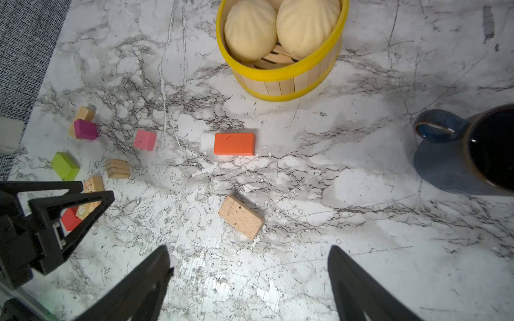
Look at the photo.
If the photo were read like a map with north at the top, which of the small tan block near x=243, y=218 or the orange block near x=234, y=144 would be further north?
the orange block
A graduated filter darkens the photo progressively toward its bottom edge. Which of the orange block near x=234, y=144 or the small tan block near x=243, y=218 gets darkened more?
the small tan block
